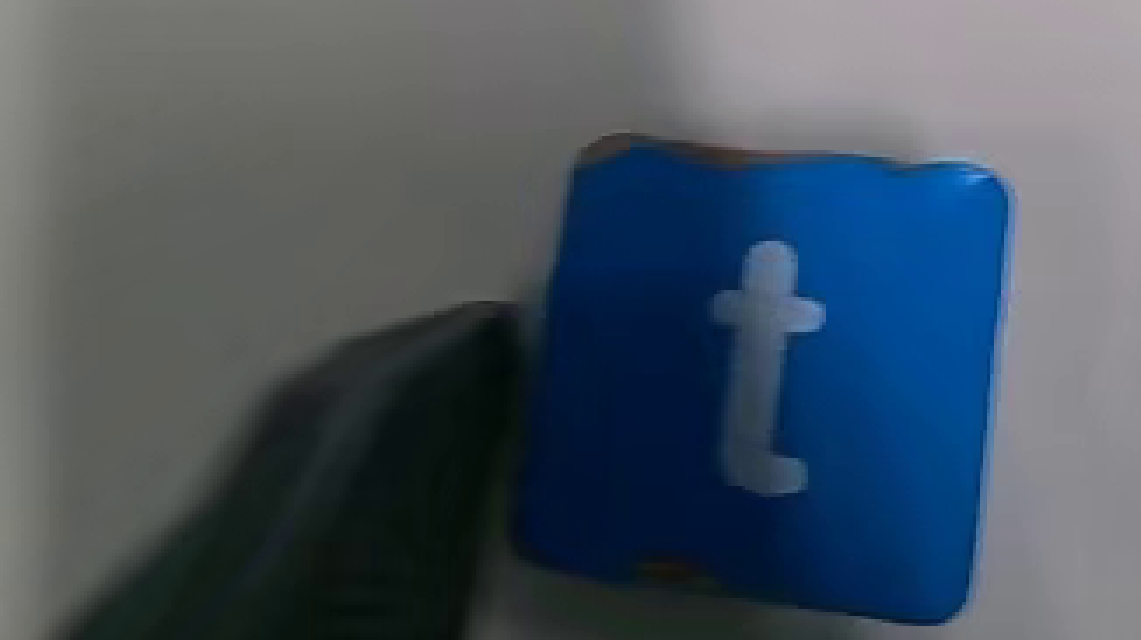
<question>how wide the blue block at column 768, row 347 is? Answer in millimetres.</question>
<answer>About 30 millimetres</answer>
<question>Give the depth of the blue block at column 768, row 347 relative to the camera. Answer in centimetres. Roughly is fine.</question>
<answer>About 9 centimetres</answer>
